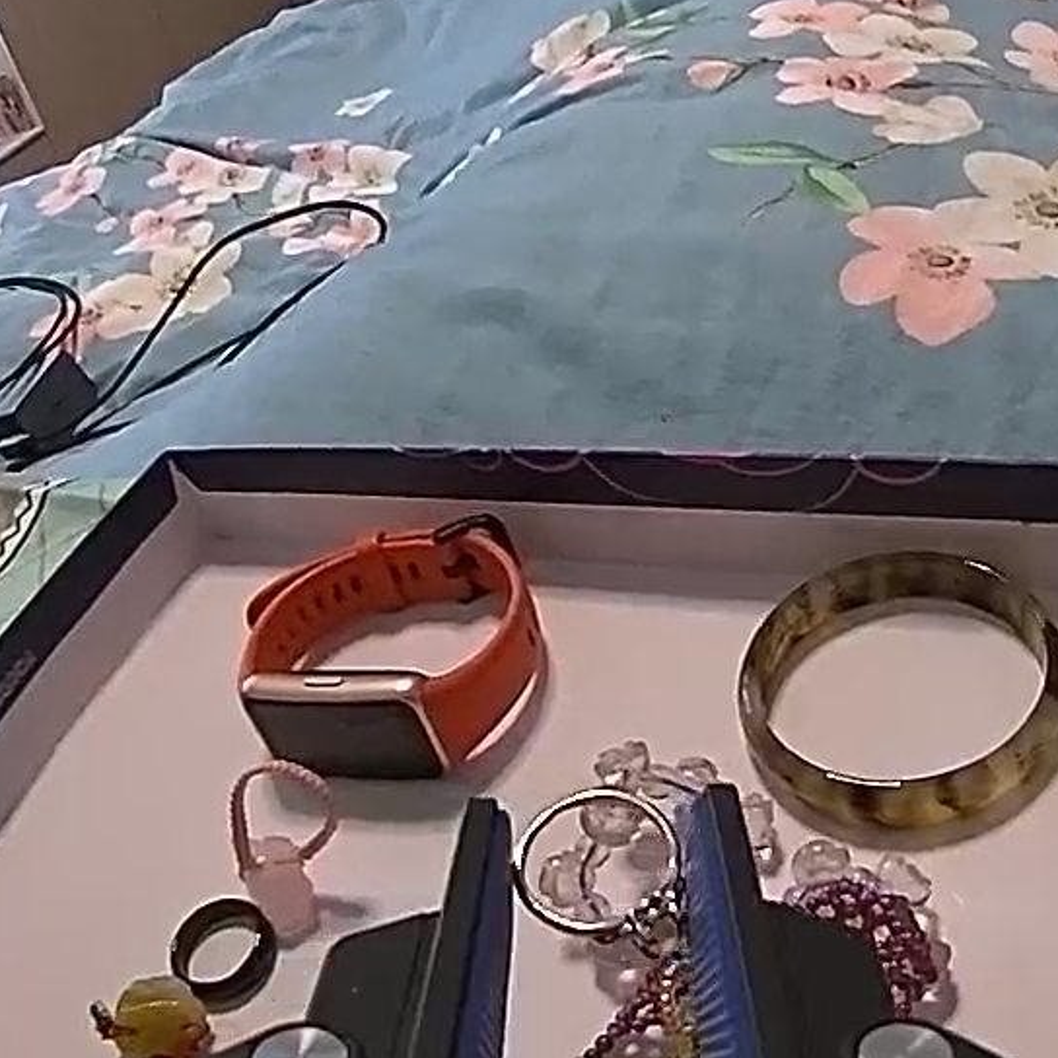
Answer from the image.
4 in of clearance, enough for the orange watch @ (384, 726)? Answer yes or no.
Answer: yes
